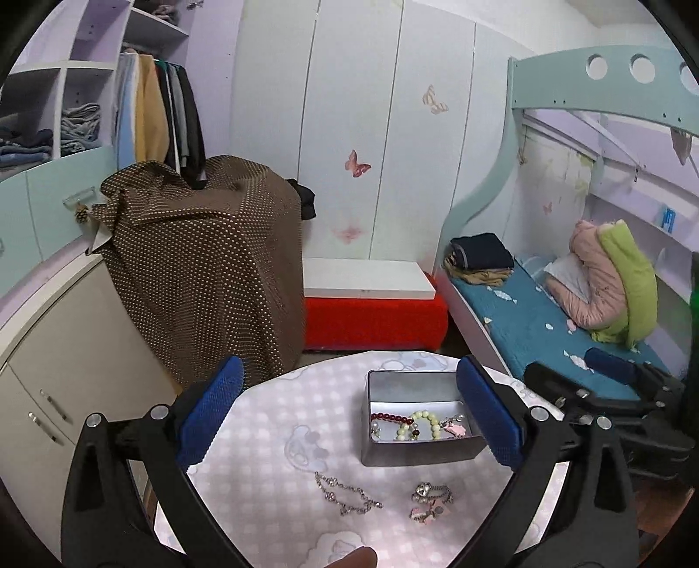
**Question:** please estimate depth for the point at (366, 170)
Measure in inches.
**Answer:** 46.9 inches

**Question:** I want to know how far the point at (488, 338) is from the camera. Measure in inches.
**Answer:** 35.7 inches

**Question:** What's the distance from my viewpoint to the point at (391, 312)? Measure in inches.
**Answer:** 46.1 inches

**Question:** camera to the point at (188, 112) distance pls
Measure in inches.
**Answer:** 30.9 inches

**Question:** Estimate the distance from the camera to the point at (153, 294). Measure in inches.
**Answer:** 23.6 inches

